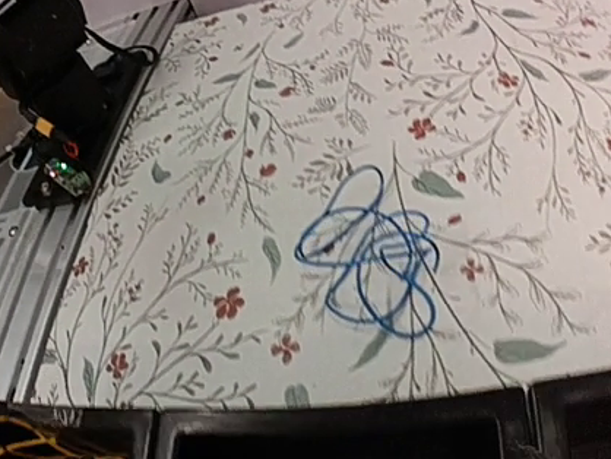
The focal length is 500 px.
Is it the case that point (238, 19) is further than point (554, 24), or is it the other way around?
point (238, 19)

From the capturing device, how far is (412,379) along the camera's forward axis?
0.221 metres

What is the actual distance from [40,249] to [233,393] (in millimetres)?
215

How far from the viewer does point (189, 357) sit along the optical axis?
0.261 m

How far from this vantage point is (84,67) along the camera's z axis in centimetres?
38.7

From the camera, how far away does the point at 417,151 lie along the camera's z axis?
30.1 cm

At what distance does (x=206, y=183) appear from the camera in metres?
0.339

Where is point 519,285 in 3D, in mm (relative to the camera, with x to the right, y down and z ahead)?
(106, 28, 232)

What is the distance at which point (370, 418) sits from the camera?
0.461 feet

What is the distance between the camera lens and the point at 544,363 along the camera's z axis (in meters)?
0.206

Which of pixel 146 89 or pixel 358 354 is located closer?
pixel 358 354

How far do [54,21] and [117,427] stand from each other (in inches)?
12.56

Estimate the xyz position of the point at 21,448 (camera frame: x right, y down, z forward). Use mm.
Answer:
(-128, 99, 186)

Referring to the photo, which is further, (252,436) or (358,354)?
(358,354)

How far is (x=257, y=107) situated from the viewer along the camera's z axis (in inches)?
14.72

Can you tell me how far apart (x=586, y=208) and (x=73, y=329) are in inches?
12.54

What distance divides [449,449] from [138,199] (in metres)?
0.284

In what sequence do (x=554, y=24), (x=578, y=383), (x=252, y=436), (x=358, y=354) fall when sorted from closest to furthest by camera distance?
(x=578, y=383) → (x=252, y=436) → (x=358, y=354) → (x=554, y=24)

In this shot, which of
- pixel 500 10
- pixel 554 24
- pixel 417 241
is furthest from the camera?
pixel 500 10

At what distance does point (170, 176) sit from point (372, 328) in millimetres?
195

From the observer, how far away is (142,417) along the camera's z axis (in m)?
0.160

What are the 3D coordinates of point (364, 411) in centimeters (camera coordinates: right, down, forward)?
(1.8, 5.5, 14.3)

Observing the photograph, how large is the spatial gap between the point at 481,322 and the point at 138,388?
0.609 feet
